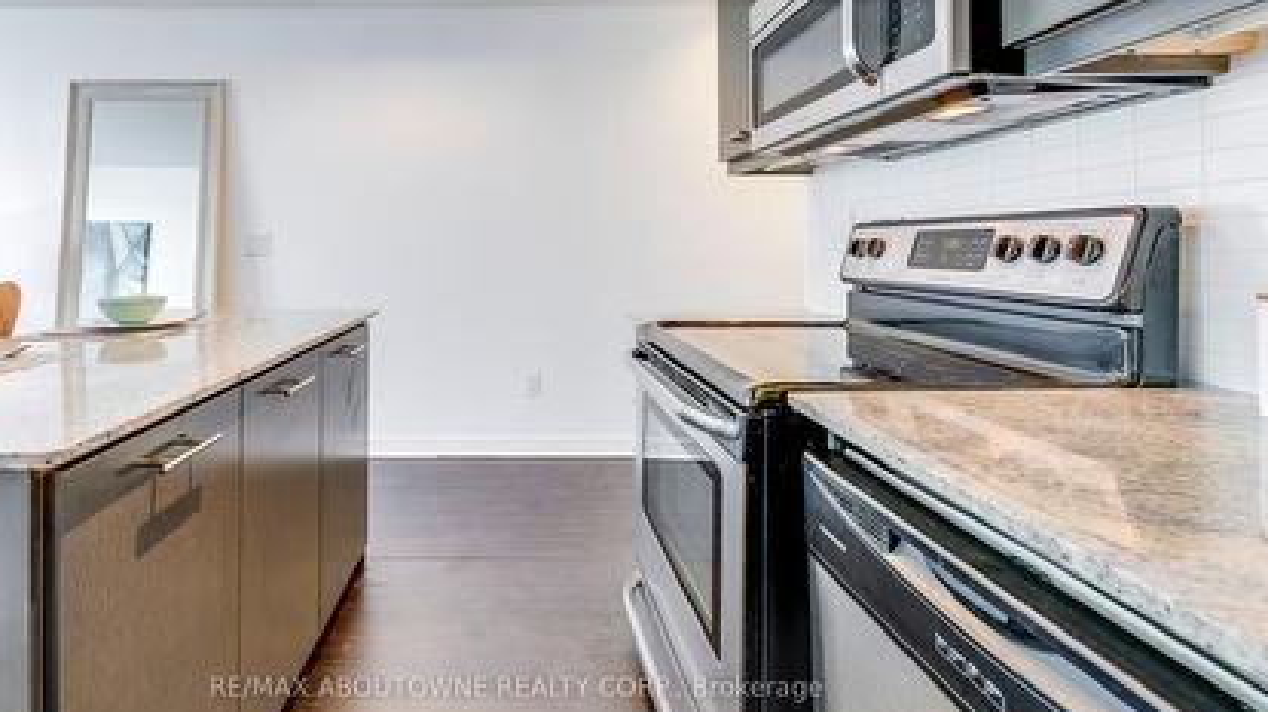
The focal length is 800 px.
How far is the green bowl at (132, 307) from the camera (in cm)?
219.5
